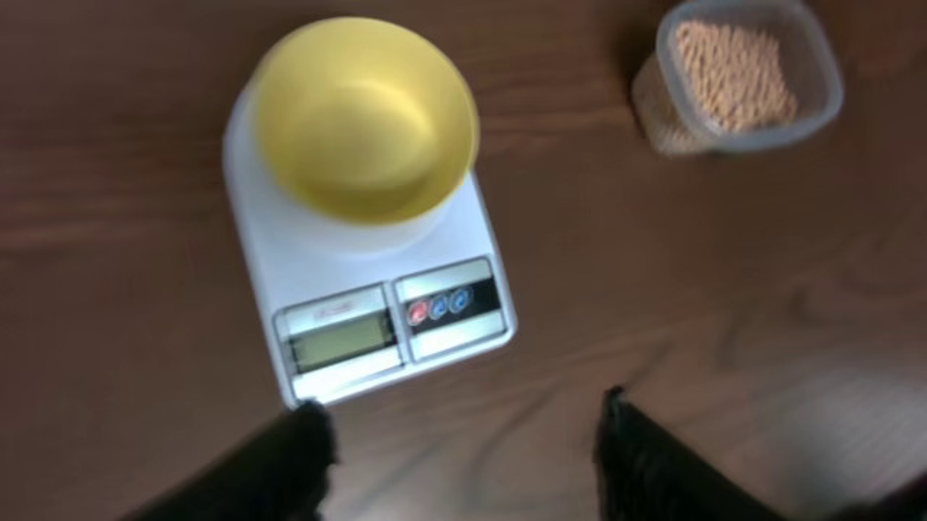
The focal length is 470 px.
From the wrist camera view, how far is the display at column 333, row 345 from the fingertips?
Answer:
roughly 20.7 cm
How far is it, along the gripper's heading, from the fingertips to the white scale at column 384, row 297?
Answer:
Close to 18.6 cm.
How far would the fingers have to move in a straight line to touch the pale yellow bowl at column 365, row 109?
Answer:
Estimated at 24.0 cm.
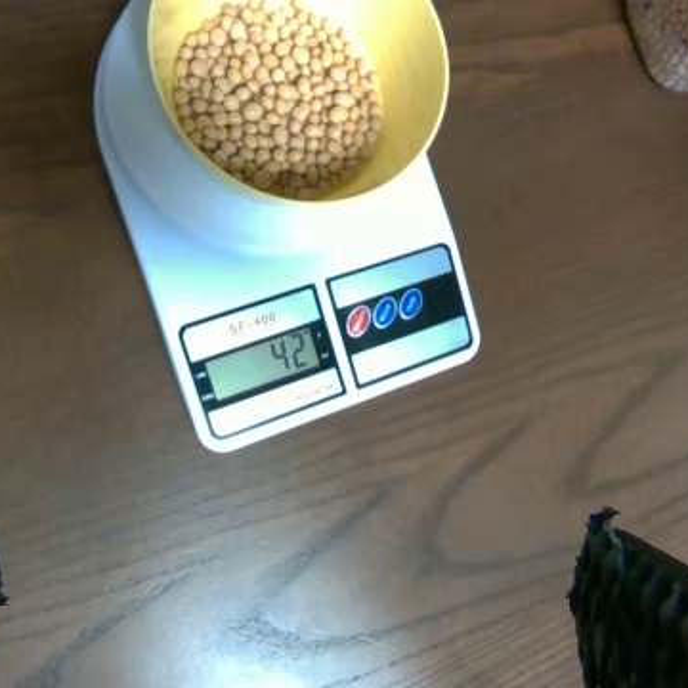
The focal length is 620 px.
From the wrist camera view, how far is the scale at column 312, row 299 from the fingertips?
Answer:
roughly 20.6 cm
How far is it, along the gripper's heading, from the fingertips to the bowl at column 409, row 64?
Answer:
Close to 22.1 cm.
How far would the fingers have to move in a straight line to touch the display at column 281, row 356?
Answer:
Estimated at 19.8 cm.
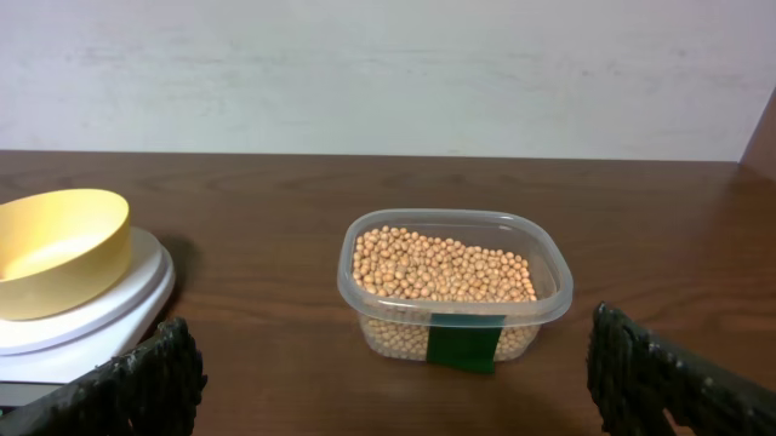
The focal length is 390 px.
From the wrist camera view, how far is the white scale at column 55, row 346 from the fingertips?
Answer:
roughly 28.8 cm
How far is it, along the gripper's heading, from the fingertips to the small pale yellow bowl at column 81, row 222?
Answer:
Close to 22.3 cm.
